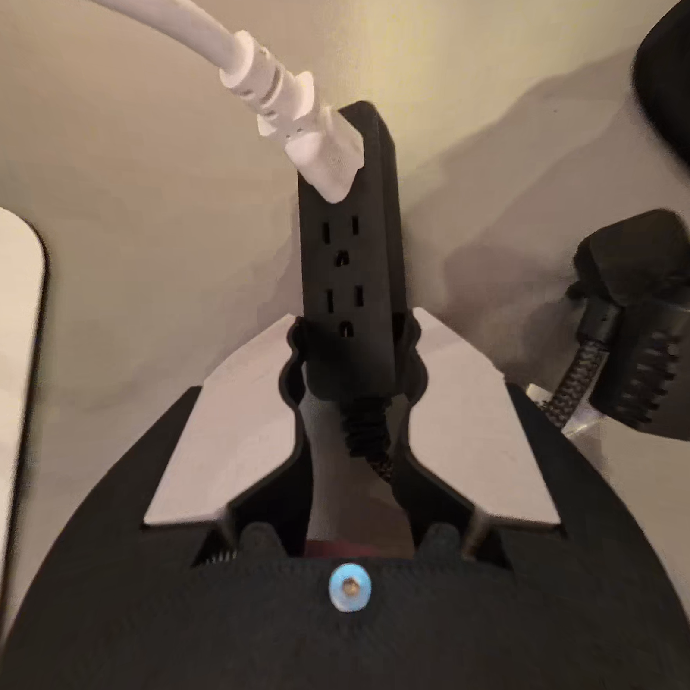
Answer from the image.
Report the depth value at the spot at pixel (38, 42).
=> 6.9 inches
Give me the range from the camera to the spot at pixel (330, 159).
=> 4.6 inches
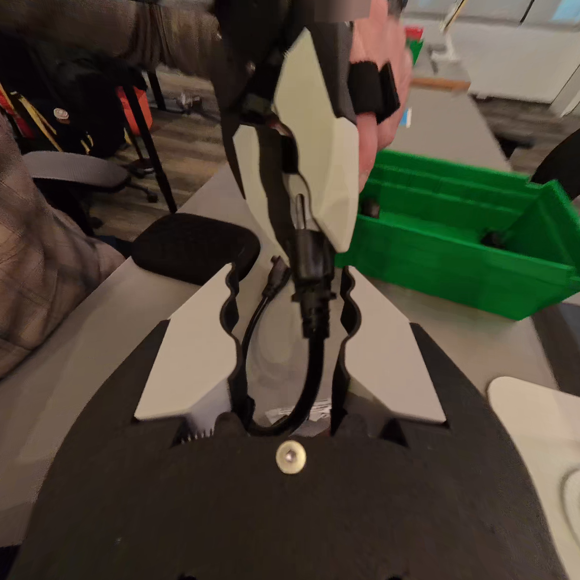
Report the depth value at the spot at pixel (515, 130).
=> 113.9 inches
Give me the range from the camera to the spot at pixel (217, 252).
=> 14.1 inches
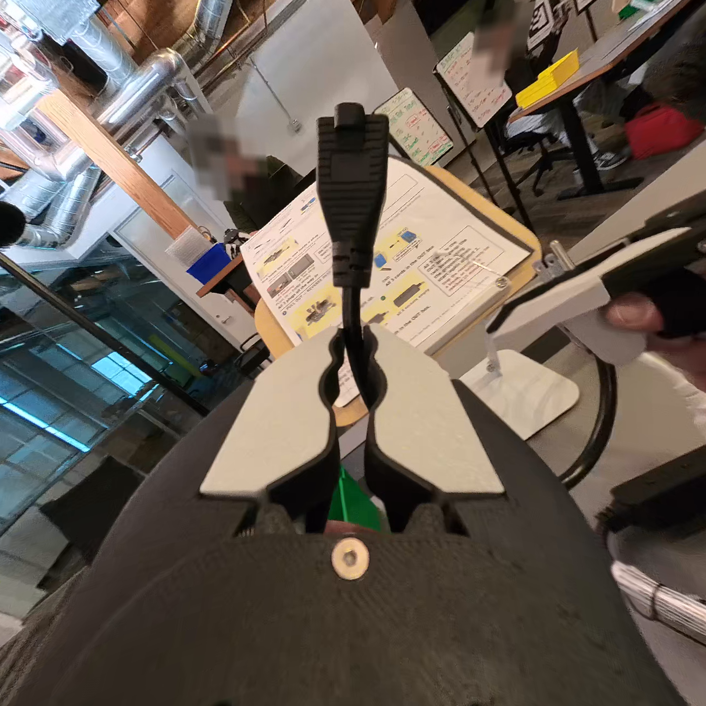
Report the depth value at the spot at pixel (162, 310).
=> 176.5 inches
Give me the range from the camera to the spot at pixel (34, 380).
=> 186.7 inches
